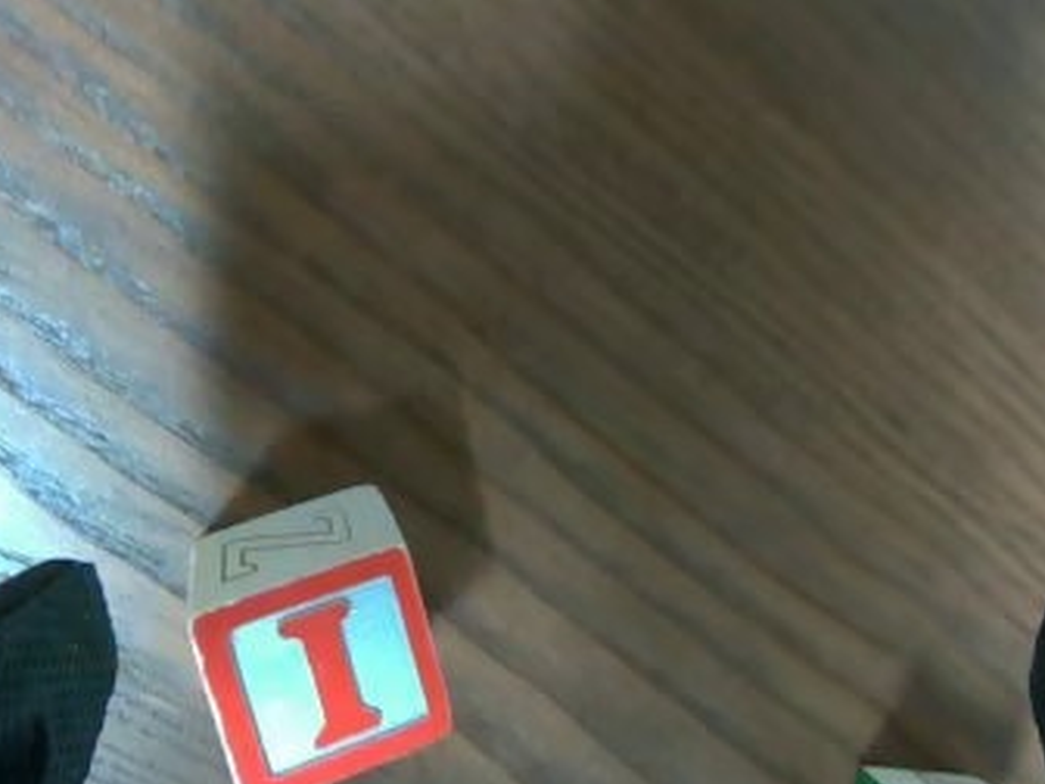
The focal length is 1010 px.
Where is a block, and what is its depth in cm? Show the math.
Position in the image: (312, 633)
Endpoints: (203, 681), (425, 612)
Apparent size = sqrt((425 - 203)^2 + (681 - 612)^2) = 232 px
Actual size ≈ 3.0 cm
Distance from the camera = focal length * actual size / apparent size = 1010 * 3.0 / 232 = 13.1 cm
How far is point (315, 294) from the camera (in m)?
0.16
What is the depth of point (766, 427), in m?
0.19
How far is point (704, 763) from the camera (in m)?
0.19
